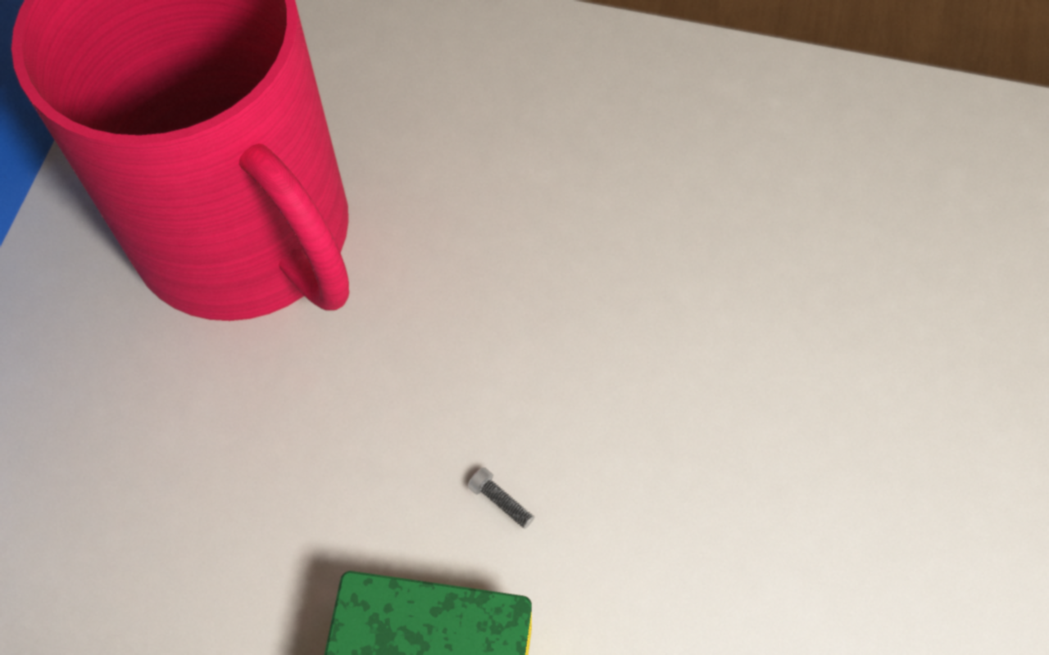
Please compute the straight-line distance between the mug at (206,169) and the bolt at (499,497). I need it in millimetres.
approximately 145 millimetres
Work out how far pixel (830,404) is from the camera's viewpoint. I need it in millimetres.
approximately 426 millimetres
How far is pixel (432,620) from pixel (271,300) in millimetres?
approximately 142 millimetres
In this picture, how far from the camera is pixel (292,607) in millimetres?
approximately 395 millimetres
Please tell me whether pixel (298,0) or the mug at (206,169) is farther from the camera.
pixel (298,0)
I want to know how far the bolt at (499,497) is from the camera. I need it in millimetres.
approximately 404 millimetres
Work out how far pixel (432,620) is from the camera's viewpoint. I need it in millimetres.
approximately 353 millimetres
Which lies at a shorter distance from the camera: pixel (790,248) or pixel (197,223)?
pixel (197,223)
